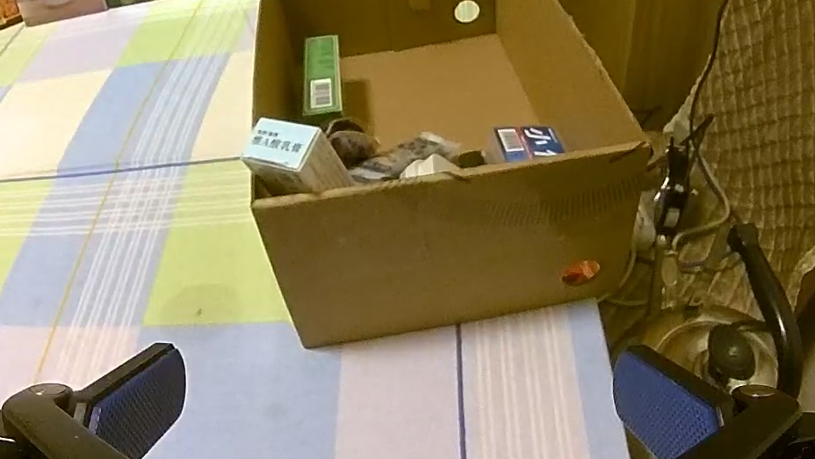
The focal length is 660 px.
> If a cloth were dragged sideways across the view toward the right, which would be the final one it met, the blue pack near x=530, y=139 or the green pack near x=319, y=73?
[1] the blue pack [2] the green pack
1
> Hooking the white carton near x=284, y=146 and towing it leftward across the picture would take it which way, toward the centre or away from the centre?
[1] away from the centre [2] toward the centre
1
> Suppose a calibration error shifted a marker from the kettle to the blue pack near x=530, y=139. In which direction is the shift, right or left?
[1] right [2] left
2
